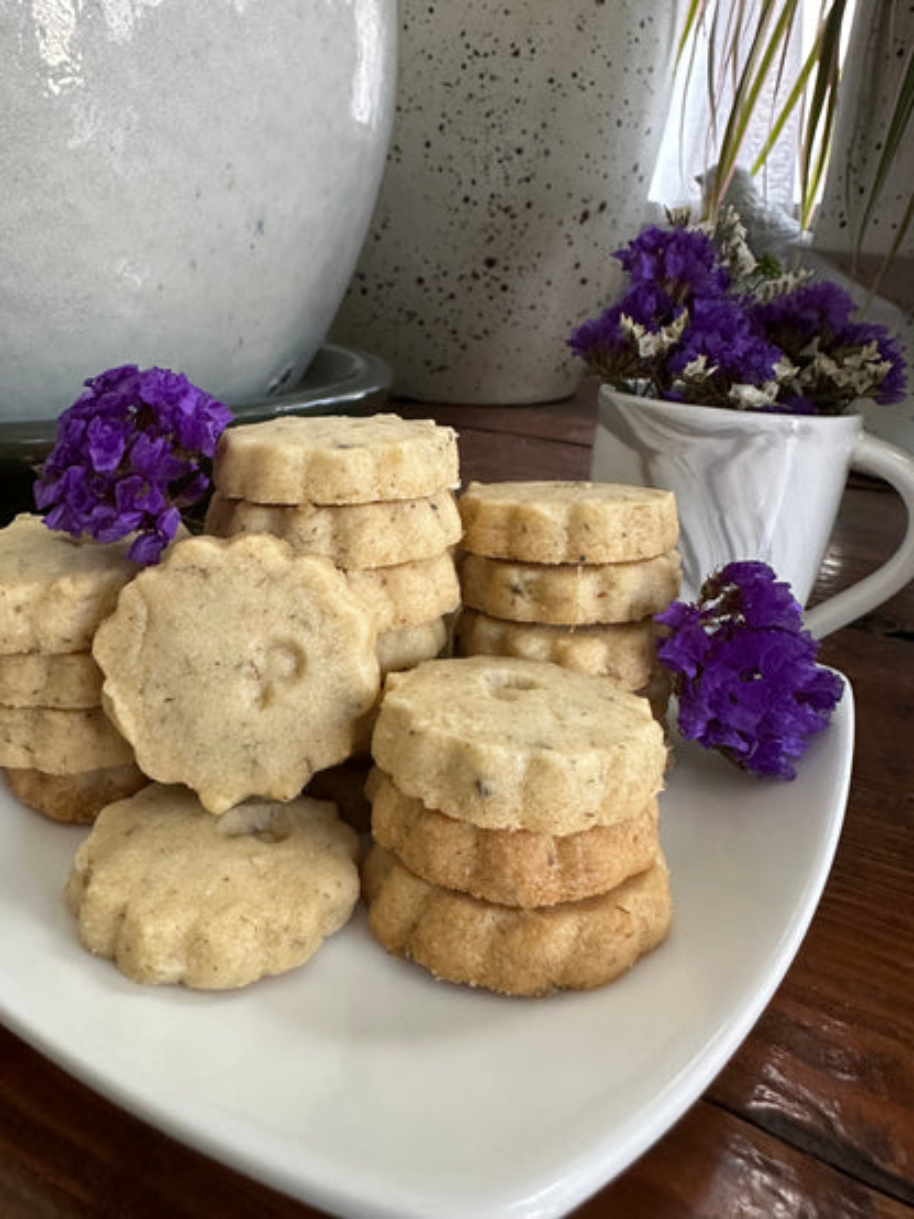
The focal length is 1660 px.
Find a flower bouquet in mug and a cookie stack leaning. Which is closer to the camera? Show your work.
Flower bouquet in mug: at (737, 330), depth ≈ 42.7 cm
Cookie stack leaning: at (517, 824), depth ≈ 28.1 cm
Comparison: 28.1 < 42.7
Closer to the camera: cookie stack leaning
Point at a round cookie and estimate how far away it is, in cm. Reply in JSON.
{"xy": [515, 932], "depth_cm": 28.1}
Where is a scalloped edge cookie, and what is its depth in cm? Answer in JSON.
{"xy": [519, 743], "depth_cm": 28.3}
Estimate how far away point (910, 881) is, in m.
0.33
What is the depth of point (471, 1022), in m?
0.27
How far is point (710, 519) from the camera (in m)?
0.44
